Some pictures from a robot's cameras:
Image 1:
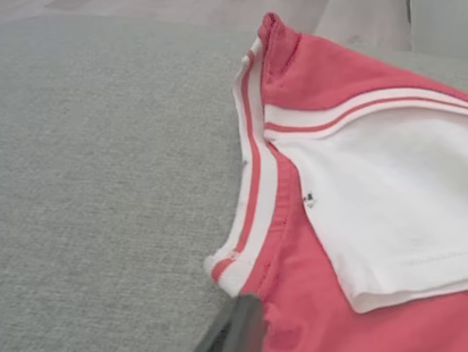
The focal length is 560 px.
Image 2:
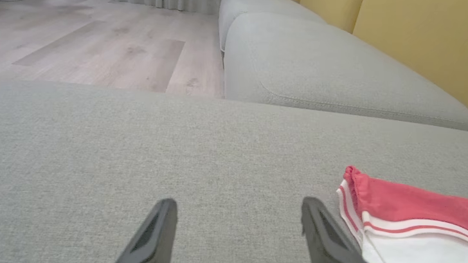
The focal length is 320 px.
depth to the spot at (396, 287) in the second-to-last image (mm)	184
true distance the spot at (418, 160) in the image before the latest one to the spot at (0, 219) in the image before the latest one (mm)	172
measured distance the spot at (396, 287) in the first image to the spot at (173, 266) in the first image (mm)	83
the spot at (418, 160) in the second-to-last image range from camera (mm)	235
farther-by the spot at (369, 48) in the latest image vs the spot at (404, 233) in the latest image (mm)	915
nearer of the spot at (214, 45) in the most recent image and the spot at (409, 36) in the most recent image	spot at (409, 36) in the most recent image
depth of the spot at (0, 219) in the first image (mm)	245
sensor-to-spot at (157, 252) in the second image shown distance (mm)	77
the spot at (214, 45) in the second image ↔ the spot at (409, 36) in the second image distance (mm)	1492
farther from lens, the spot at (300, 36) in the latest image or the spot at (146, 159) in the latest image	spot at (300, 36) in the latest image
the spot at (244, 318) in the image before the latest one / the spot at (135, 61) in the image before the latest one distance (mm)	316
